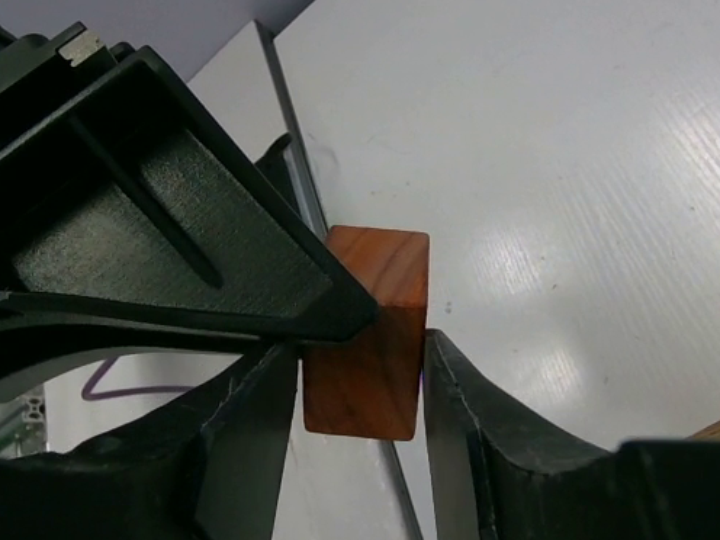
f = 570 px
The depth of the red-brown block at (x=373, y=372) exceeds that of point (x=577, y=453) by 7.0 centimetres.
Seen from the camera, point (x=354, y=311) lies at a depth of 12.5 centimetres.
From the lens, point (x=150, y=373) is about 64.8 centimetres away.
